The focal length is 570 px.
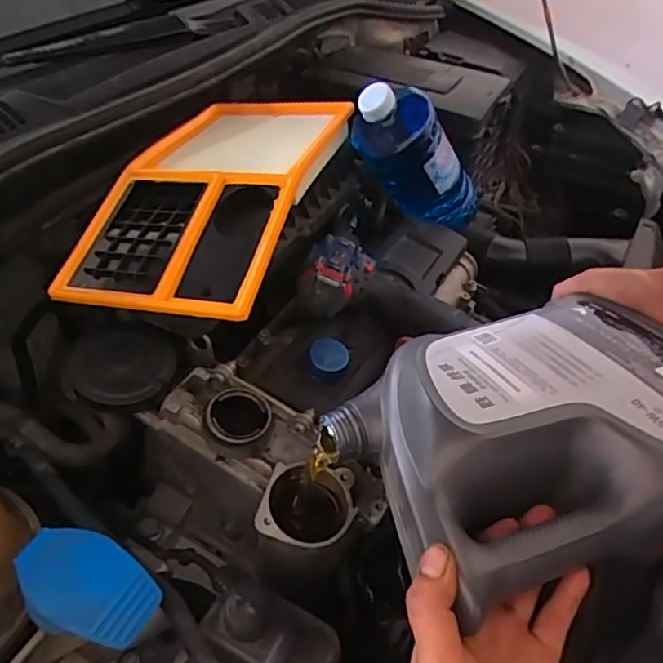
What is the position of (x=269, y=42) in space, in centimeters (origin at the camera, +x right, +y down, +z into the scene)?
(-9.2, -42.3, 83.9)

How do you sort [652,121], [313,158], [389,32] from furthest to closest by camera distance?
[389,32] → [652,121] → [313,158]

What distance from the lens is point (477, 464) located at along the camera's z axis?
1.213ft

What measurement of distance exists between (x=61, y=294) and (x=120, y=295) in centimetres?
5.9

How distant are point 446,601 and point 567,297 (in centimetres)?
32.2

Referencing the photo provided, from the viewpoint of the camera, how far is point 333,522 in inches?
20.93

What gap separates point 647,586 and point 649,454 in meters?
0.131

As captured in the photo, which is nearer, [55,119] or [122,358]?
[122,358]

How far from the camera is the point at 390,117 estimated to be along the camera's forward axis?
0.652m

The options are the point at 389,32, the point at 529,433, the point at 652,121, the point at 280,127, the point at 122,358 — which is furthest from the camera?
the point at 389,32

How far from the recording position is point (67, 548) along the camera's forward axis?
38.2cm

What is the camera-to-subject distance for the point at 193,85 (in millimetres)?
697

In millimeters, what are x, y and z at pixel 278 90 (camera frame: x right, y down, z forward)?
(-94, -425, 1009)

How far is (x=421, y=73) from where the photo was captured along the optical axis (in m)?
0.996

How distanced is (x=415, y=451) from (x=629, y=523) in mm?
139

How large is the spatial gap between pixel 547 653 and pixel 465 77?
0.915 m

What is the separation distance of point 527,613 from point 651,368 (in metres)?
0.197

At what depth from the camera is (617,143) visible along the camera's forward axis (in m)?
1.127

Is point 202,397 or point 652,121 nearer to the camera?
point 202,397

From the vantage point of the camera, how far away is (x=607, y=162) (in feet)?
3.725

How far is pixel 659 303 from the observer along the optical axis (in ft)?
1.579

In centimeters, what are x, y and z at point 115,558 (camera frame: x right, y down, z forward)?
(-14.5, 15.2, 38.5)

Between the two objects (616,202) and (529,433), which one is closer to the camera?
(529,433)
